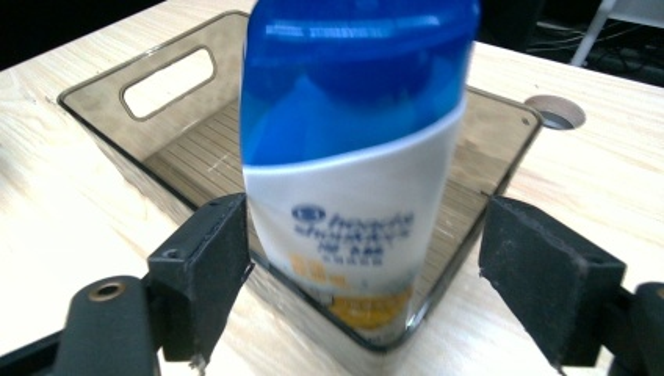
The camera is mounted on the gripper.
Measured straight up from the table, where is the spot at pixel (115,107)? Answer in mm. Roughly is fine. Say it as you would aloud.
Fifty-three millimetres.
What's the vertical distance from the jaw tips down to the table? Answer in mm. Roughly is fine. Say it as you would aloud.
One hundred seven millimetres.
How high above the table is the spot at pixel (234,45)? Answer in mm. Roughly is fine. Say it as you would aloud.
Forty-nine millimetres.
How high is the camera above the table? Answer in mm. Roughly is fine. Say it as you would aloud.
One hundred ninety-eight millimetres.
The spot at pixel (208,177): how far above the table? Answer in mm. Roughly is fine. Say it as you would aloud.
Zero millimetres.
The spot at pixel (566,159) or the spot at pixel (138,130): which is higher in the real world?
The spot at pixel (138,130).
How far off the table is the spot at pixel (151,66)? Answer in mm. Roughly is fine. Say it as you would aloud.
Sixty-seven millimetres.
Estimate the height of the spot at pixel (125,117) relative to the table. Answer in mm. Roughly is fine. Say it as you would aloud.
Forty-two millimetres.
